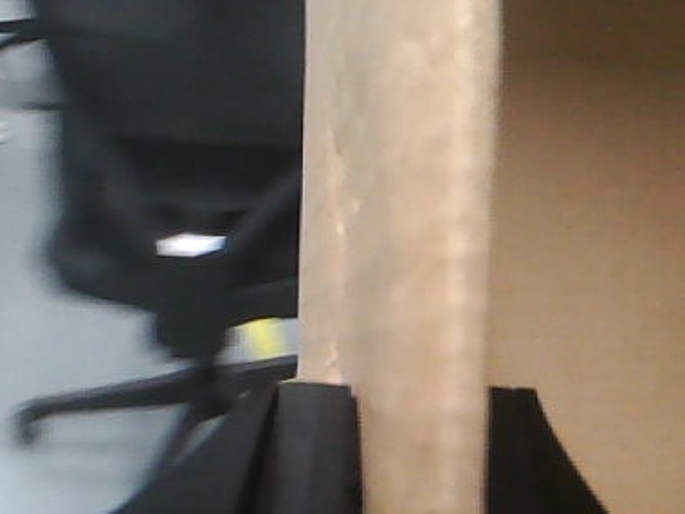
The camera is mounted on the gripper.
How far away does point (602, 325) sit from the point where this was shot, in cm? 32.3 centimeters.
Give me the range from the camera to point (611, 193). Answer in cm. 33.5 centimeters.
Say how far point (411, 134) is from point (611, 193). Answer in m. 0.244 meters.
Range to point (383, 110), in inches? 4.6 inches.
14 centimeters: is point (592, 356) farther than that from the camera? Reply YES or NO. YES.
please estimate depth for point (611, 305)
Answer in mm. 325 millimeters.
